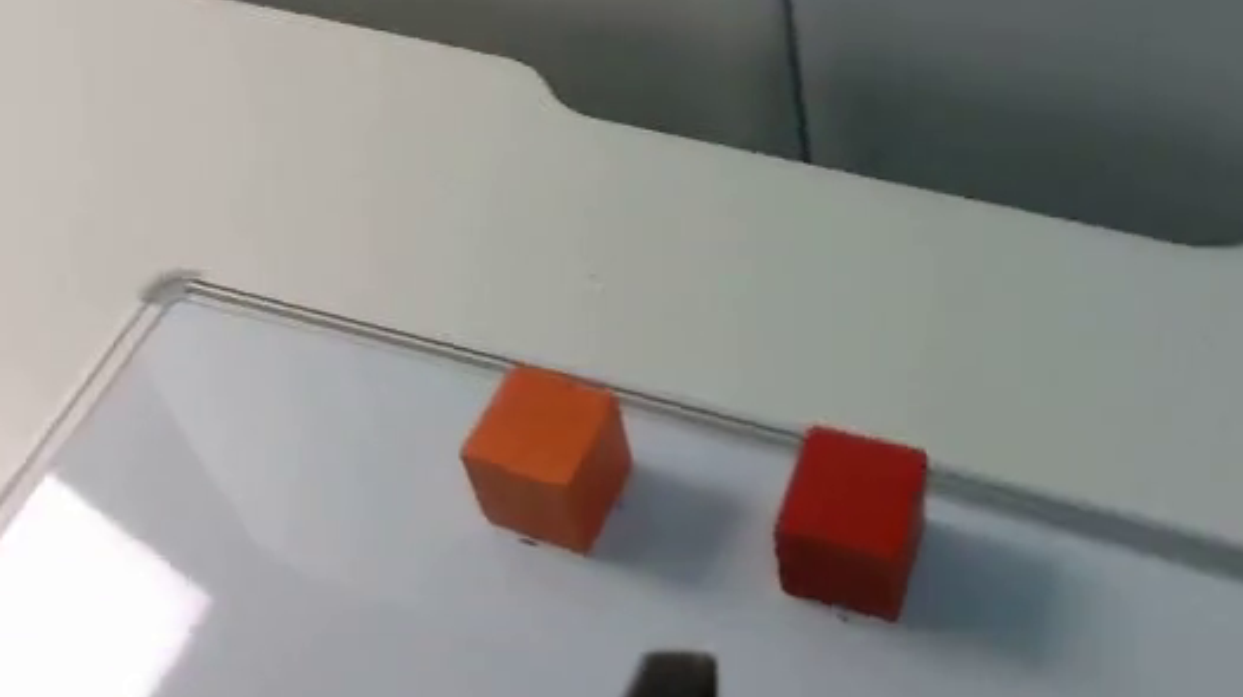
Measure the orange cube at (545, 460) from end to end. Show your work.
True span ≈ 6.8 cm
Opposite edges: (518, 530), (577, 381)
Span in the image = sqrt((577 - 518)^2 + (530 - 381)^2) = 160 px
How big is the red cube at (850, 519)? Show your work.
True span ≈ 6.7 cm
Opposite edges: (830, 602), (871, 437)
Span in the image = sqrt((871 - 830)^2 + (602 - 437)^2) = 170 px
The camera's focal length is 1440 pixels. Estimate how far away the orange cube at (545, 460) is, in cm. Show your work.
Depth = focal length * true span / span in the image = 1440 * 6.8 / 160 = 61.2 cm
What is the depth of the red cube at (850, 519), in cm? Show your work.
Depth = focal length * true span / span in the image = 1440 * 6.7 / 170 = 56.8 cm
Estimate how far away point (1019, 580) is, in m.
0.57
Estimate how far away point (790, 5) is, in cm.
73.5
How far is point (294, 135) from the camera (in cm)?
77.6
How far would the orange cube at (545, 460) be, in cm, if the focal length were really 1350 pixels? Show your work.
Depth = focal length * true span / span in the image = 1350 * 6.8 / 160 = 57.4 cm
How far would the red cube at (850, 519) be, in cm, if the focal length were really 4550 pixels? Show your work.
Depth = focal length * true span / span in the image = 4550 * 6.7 / 170 = 179.3 cm
